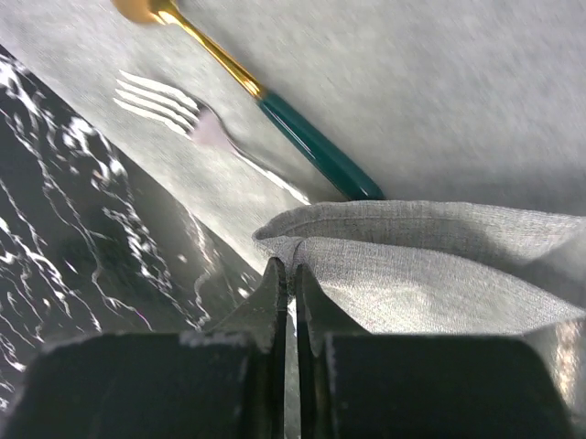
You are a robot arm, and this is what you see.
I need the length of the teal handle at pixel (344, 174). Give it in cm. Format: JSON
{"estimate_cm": 7.5}
